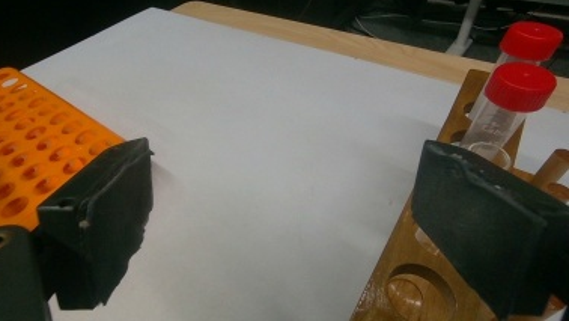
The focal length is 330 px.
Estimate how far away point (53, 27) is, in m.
1.045
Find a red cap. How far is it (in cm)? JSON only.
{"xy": [521, 85], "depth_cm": 12.6}
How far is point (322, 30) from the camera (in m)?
0.506
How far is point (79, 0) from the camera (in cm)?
109.2
